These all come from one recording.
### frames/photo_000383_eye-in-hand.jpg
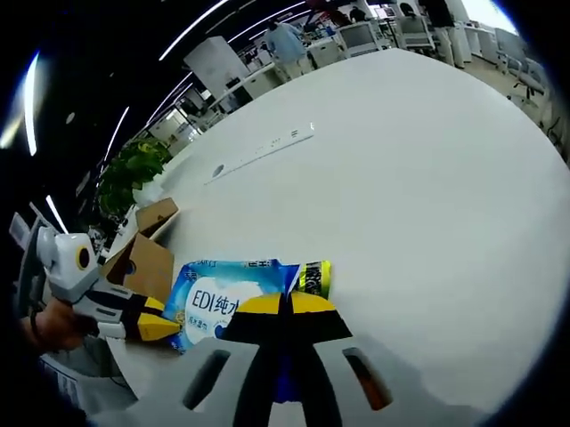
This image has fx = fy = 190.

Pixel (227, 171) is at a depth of 40.4 cm.
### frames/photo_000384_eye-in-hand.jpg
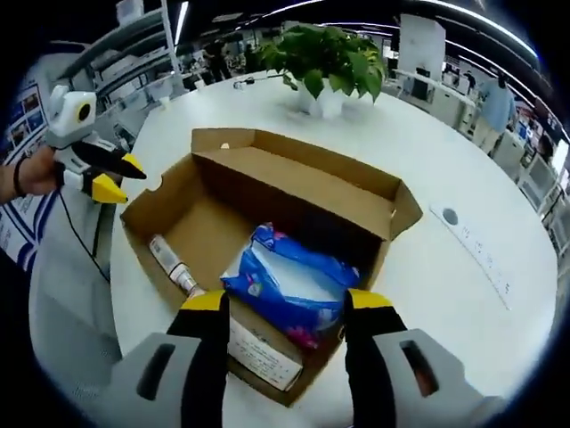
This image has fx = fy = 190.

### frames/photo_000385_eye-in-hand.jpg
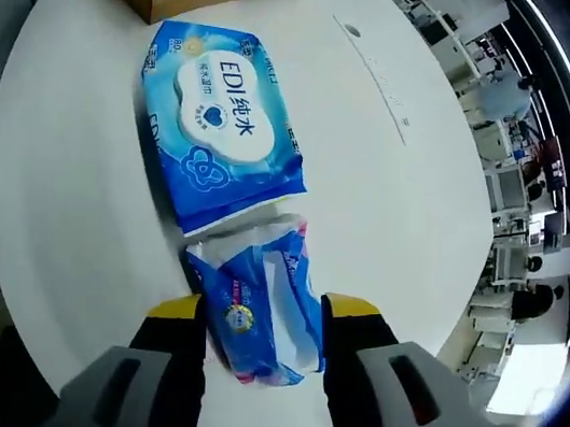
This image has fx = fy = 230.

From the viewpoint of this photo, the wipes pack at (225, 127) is 15.1 cm away.
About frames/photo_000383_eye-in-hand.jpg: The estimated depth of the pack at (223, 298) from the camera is 14.0 cm.
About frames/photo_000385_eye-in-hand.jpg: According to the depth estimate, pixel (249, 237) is 15.2 cm from the camera.
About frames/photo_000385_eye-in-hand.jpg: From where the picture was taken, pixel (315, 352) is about 14.9 cm away.
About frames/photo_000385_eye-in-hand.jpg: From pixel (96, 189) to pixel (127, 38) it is 18.3 cm.
